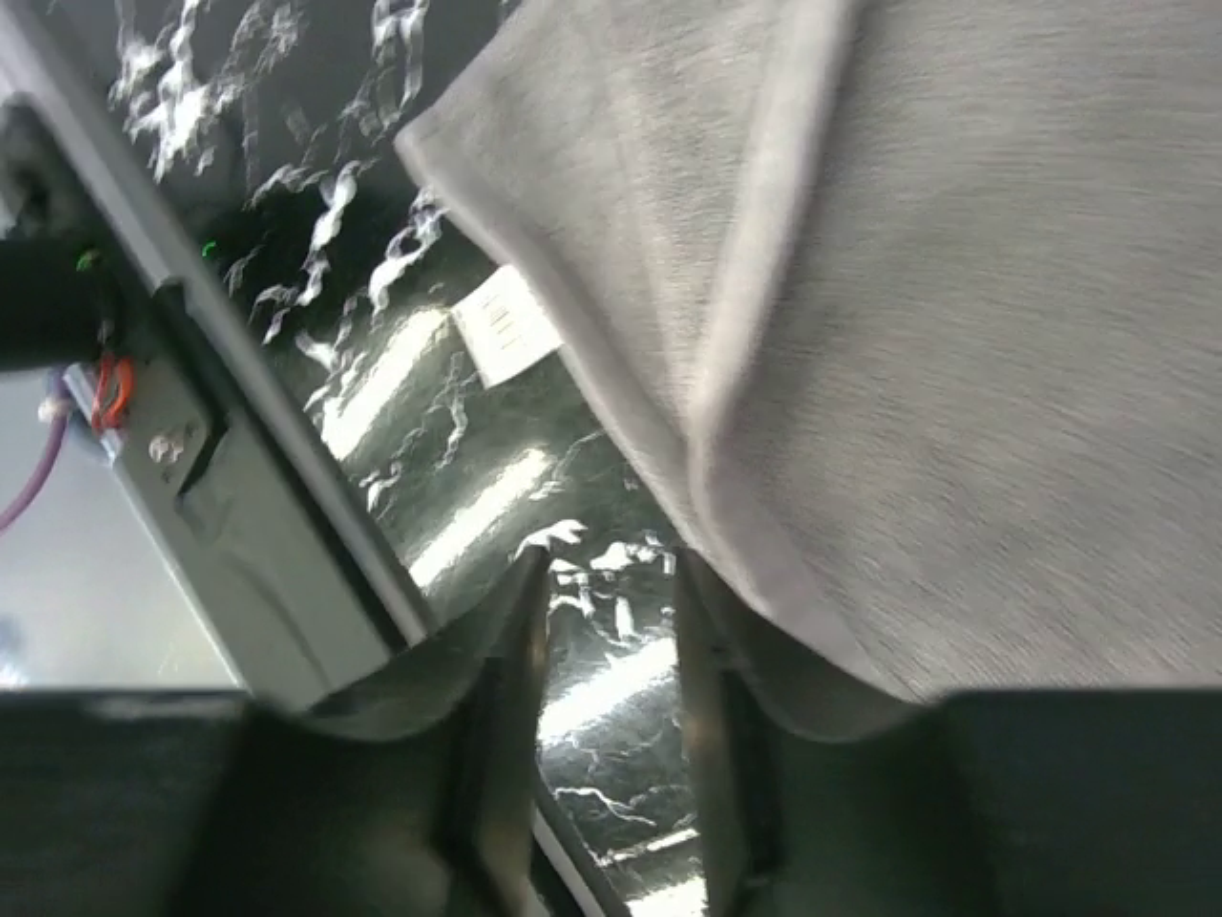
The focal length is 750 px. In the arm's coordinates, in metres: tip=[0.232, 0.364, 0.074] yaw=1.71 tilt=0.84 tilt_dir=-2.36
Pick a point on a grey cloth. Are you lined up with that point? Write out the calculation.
Grey cloth: pixel (871, 266)
Going straight down, the gripper lands at: (741, 493)
Gap right in the image: about 0.030 m
Gap up in the image: about 0.058 m
Image right, in the arm's axes = (cos(yaw), sin(yaw)) = (cos(1.71), sin(1.71)) = (-0.139, 0.990)
Image up, in the arm's axes = (-sin(yaw), cos(yaw)) = (-0.990, -0.139)
Move = gap right * image right + gap up * image up = 0.030 * (-0.139, 0.990) + 0.058 * (-0.990, -0.139) = (-0.062, 0.022) m
Target = tip + move = (0.232, 0.364) + (-0.062, 0.022) = (0.170, 0.386) m
Distance to move = sqrt((-0.062)^2 + 0.022^2) = 0.066 m
Lined up (within 0.02 m)? 0.066 >= 0.02, so no
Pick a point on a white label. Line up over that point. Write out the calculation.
White label: pixel (503, 323)
Going straight down, the gripper lands at: (741, 493)
Gap right in the image: about -0.081 m
Gap up in the image: about 0.043 m
Image right, in the arm's axes = (cos(yaw), sin(yaw)) = (cos(1.71), sin(1.71)) = (-0.139, 0.990)
Image up, in the arm's axes = (-sin(yaw), cos(yaw)) = (-0.990, -0.139)
Move = gap right * image right + gap up * image up = -0.081 * (-0.139, 0.990) + 0.043 * (-0.990, -0.139) = (-0.031, -0.086) m
Target = tip + move = (0.232, 0.364) + (-0.031, -0.086) = (0.201, 0.278) m
Distance to move = sqrt((-0.031)^2 + (-0.086)^2) = 0.091 m
Already lined up (within 0.02 m)? 0.091 >= 0.02, so no
